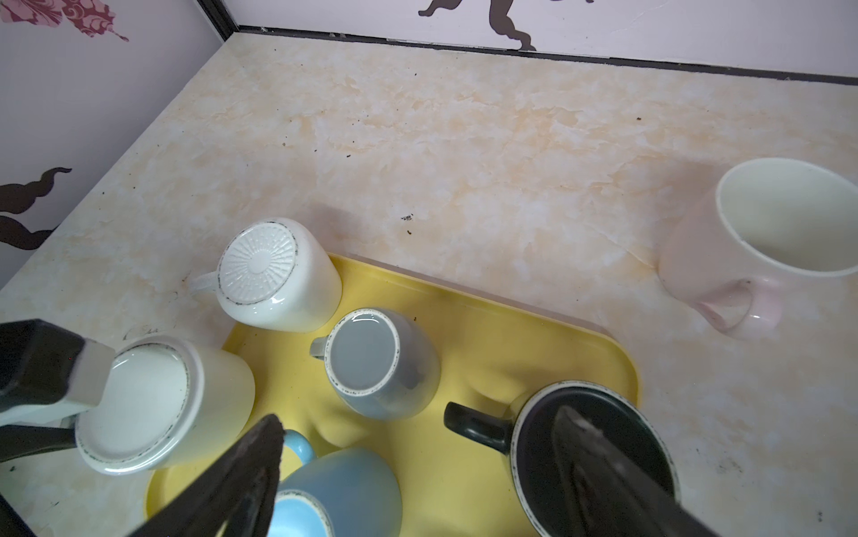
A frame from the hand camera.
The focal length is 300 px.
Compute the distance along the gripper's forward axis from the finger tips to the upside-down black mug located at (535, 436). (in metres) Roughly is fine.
approximately 0.05 m
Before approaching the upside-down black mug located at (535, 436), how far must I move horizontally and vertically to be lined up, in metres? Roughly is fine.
right 0.06 m, down 0.07 m
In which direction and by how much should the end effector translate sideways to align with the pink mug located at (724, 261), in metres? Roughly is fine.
right 0.21 m
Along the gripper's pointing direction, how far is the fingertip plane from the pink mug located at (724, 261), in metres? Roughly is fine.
approximately 0.12 m
